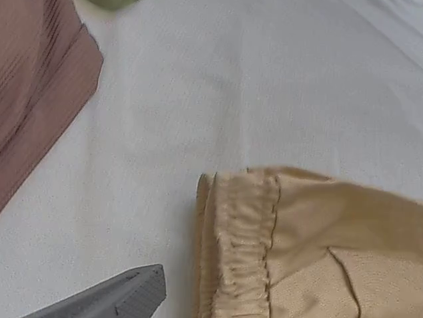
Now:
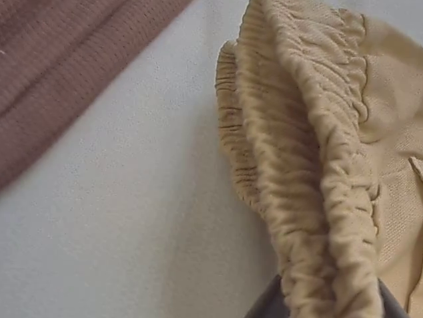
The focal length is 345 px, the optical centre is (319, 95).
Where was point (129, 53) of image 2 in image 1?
[23, 173]
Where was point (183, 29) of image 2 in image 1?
[69, 143]
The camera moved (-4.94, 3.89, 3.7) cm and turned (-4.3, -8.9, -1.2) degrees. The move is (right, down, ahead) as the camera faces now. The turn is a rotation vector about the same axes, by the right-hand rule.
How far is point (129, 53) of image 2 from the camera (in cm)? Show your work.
Match in image 1: (23, 173)
Lens distortion: too large to triangulate
Estimated depth ≈ 11.4 cm
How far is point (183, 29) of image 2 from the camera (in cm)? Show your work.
Match in image 1: (69, 143)
Lens distortion: too large to triangulate
Estimated depth ≈ 14.2 cm
